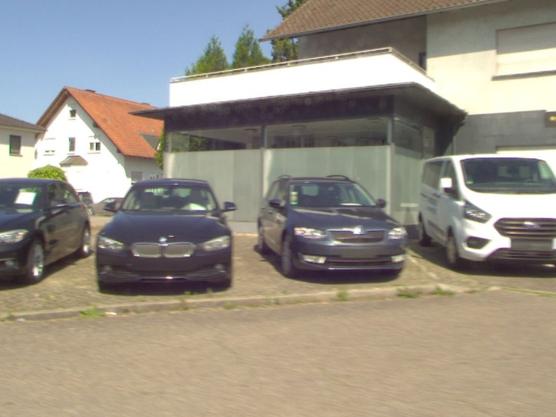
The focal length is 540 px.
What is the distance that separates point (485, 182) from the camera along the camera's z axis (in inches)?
415

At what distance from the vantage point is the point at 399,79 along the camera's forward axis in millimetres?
14007

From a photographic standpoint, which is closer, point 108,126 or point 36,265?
point 36,265

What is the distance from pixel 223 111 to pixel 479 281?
374 inches

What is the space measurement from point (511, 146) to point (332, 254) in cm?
1050

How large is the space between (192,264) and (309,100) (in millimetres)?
8264

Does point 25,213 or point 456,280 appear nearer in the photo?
point 25,213

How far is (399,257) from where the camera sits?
7.63 meters

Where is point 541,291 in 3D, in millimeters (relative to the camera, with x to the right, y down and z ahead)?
(3643, 1102, 7800)

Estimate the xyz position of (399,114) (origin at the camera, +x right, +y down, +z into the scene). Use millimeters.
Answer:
(3055, -2276, 13754)

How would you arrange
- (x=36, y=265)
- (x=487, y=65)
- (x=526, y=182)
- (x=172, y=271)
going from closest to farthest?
(x=172, y=271), (x=36, y=265), (x=526, y=182), (x=487, y=65)

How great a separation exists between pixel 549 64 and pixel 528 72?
21.1 inches

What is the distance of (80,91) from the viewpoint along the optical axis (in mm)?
46168

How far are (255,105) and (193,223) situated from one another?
8.34 m

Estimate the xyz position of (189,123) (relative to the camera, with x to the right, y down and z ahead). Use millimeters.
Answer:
(-2771, -2530, 16719)

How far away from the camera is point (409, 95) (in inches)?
516

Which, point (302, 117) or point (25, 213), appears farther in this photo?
point (302, 117)

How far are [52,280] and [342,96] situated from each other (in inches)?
325

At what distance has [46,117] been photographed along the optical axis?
152 ft

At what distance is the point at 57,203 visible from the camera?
325 inches

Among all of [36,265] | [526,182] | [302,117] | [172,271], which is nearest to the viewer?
[172,271]

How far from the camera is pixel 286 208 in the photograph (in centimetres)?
868

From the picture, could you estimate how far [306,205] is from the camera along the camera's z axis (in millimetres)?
9839
